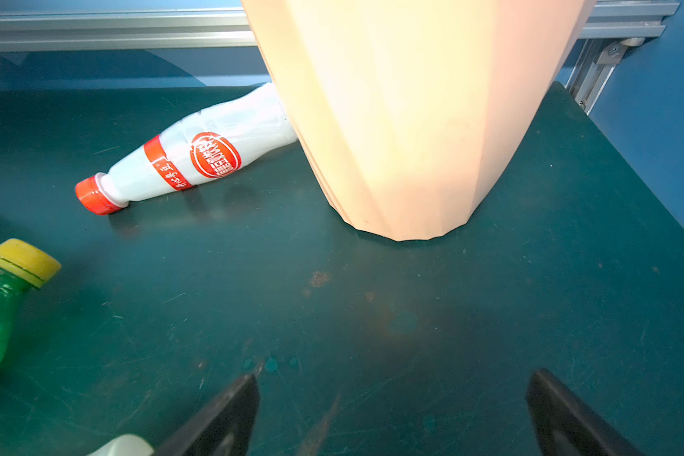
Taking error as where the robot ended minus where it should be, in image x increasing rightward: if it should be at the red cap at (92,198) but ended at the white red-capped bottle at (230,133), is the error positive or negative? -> positive
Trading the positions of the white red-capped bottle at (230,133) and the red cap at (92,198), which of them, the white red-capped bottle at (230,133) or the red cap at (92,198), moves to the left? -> the white red-capped bottle
